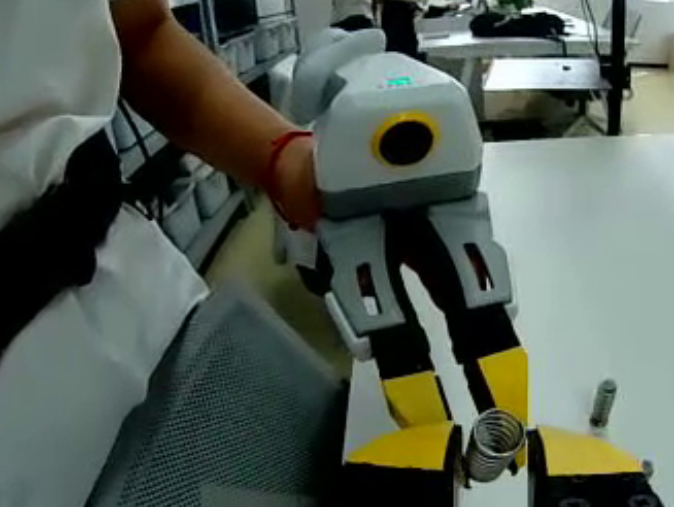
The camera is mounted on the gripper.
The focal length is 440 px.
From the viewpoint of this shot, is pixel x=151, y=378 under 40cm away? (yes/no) yes
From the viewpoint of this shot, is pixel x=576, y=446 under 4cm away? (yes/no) no
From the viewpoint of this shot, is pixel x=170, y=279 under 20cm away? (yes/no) no
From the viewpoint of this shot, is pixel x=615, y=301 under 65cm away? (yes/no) yes
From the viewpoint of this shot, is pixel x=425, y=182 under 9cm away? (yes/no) no
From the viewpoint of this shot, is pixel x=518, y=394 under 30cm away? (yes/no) yes
